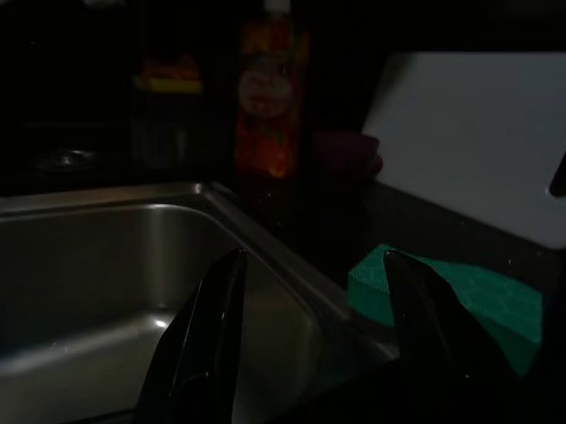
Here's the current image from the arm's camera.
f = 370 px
Query: Please tell me the depth of the surface at (x=319, y=299) as seen from the camera. Reply in plain English.
Result: That's 30.8 centimeters.
Query: The surface at (x=449, y=95) is how far from the camera? Reply in plain English.
Result: Estimated at 49.8 centimeters.
Query: If you measured from the camera, would the surface at (x=270, y=142) or the surface at (x=492, y=321) be closer? Reply in plain English.
Result: It looks like the surface at (x=492, y=321) is nearer.
Query: What's the camera depth reading for the surface at (x=62, y=414)? Reply in plain English.
Result: It's about 41.4 centimeters away.
Query: distance camera the surface at (x=520, y=214)
Reply in plain English.
Result: 42.4 centimeters or so.
Query: I'd like to know the distance between the surface at (x=62, y=414) and the surface at (x=270, y=272). Reply in plain English.
Result: 28.7 centimeters or so.
Query: What's the 3D distance the surface at (x=319, y=299) to the surface at (x=492, y=321)? Reply in plain English.
Result: Estimated: 12.9 centimeters.
Query: Along the viewing direction, how far away is the surface at (x=270, y=272)? Reply in plain English.
Result: Somewhere near 36.3 centimeters.
